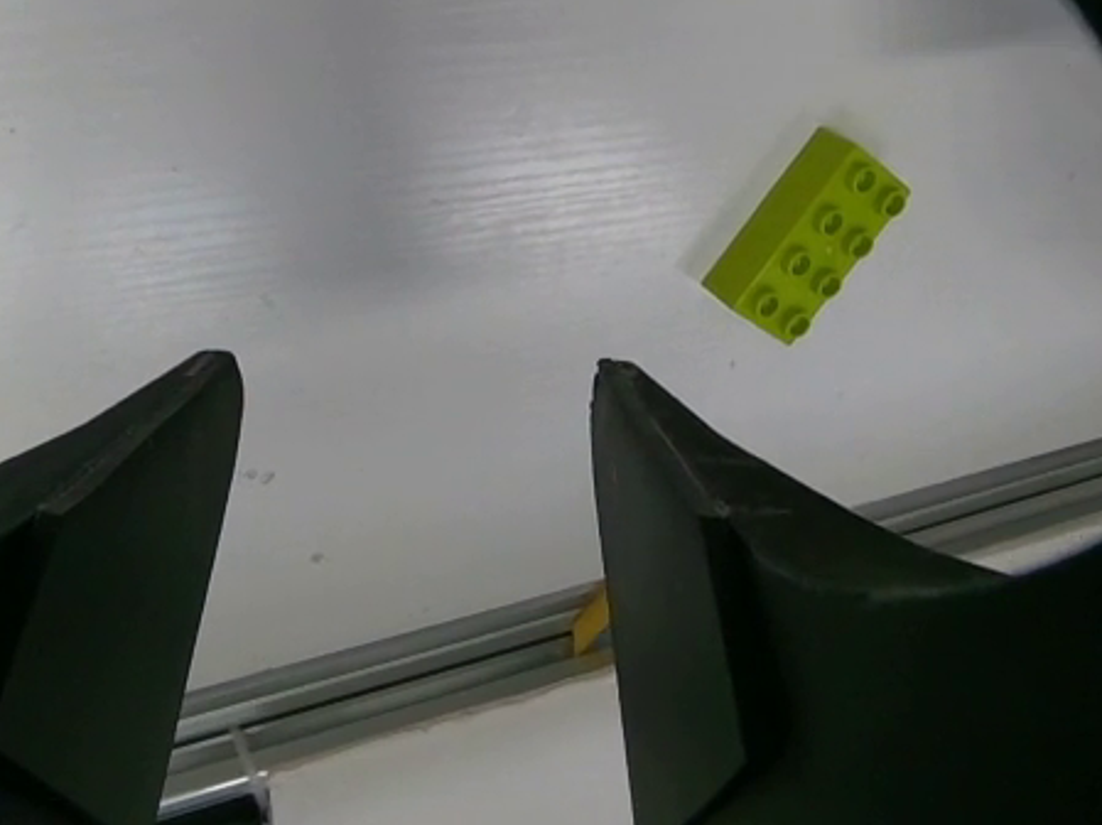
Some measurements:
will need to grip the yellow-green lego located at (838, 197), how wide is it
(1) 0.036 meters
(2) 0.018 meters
1
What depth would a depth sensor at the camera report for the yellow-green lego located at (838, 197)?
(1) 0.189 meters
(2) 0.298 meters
2
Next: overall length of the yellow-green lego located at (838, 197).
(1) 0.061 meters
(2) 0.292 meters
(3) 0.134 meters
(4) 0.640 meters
1
